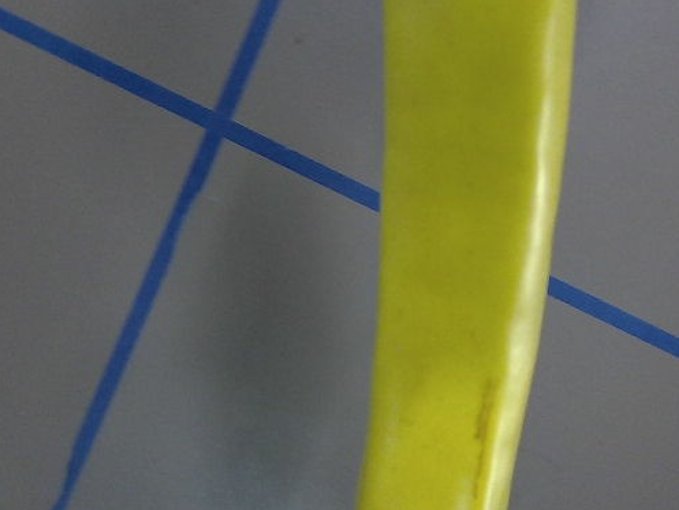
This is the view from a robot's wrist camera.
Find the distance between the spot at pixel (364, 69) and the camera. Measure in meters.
The camera is separated from the spot at pixel (364, 69) by 0.325 meters.

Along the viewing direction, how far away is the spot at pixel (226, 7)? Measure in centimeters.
From the viewpoint of this photo, the spot at pixel (226, 7) is 32.3 centimeters away.

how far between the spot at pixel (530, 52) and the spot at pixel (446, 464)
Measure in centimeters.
The segment joining the spot at pixel (530, 52) and the spot at pixel (446, 464) has a length of 8.6 centimeters.

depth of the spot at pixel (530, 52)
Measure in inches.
The depth of the spot at pixel (530, 52) is 4.4 inches.

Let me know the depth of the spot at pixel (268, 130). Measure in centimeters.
The estimated depth of the spot at pixel (268, 130) from the camera is 33.4 centimeters.

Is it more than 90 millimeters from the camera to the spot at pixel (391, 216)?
Yes

